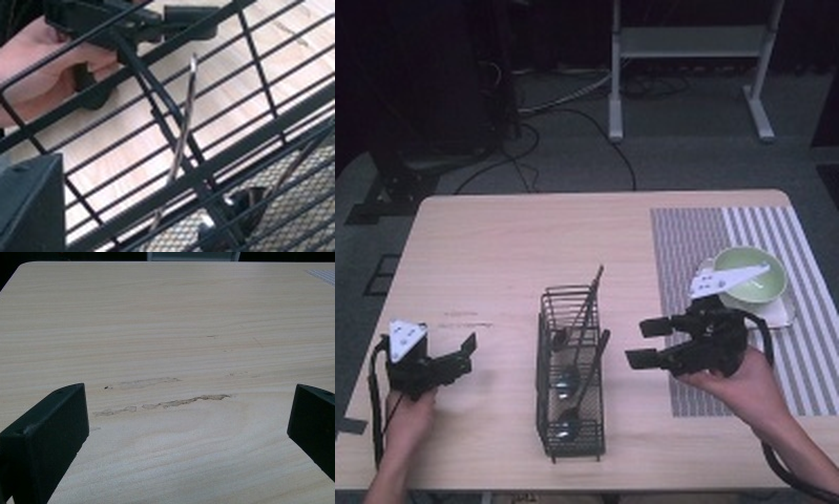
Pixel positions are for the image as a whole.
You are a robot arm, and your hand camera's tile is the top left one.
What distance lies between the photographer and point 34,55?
14.69 inches

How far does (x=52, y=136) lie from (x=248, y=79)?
178mm

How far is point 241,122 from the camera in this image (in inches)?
14.03

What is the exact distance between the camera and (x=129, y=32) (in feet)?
1.105

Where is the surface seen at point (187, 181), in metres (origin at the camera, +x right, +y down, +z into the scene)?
(0.007, 0.018, 0.156)

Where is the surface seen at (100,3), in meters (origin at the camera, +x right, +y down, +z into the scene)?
(-0.048, -0.087, 0.351)

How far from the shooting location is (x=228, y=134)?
0.331 meters

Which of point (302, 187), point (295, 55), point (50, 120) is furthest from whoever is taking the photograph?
point (295, 55)

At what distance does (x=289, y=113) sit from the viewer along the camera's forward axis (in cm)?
15.7

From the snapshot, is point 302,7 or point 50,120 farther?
point 302,7

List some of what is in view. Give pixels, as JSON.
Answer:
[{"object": "basket wall", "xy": [318, 50]}, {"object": "spoon", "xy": [234, 208]}]

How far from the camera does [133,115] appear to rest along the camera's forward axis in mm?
412

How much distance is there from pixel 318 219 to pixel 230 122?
0.110 metres

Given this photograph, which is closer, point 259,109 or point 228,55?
point 259,109

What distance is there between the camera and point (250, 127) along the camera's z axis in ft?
1.139

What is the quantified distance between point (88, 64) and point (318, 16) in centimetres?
19.2

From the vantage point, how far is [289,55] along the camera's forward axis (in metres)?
0.388
